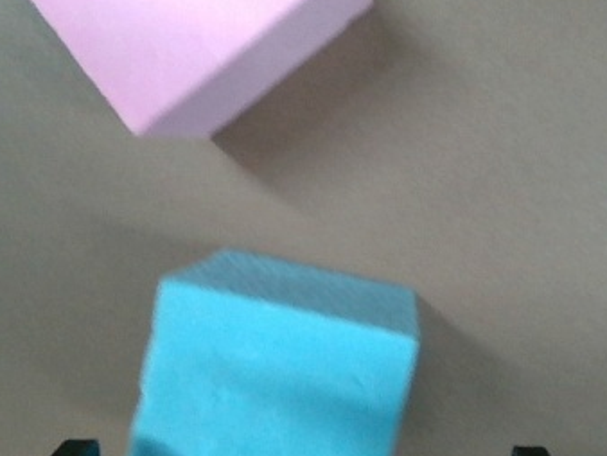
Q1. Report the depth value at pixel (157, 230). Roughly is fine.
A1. Its depth is about 22 cm.

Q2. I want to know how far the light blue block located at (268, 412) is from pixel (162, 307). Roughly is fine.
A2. 3 cm

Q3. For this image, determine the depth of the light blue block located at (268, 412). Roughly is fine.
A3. 16 cm.

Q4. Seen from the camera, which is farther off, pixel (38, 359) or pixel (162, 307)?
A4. Pixel (38, 359) sits farther back.

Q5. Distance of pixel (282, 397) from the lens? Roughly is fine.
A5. 16 cm, roughly.

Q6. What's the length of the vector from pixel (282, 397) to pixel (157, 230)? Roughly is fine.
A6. That's roughly 8 cm.

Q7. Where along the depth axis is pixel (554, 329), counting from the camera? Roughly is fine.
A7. It's roughly 20 cm from the lens.

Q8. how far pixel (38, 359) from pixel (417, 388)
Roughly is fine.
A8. That's roughly 12 cm.

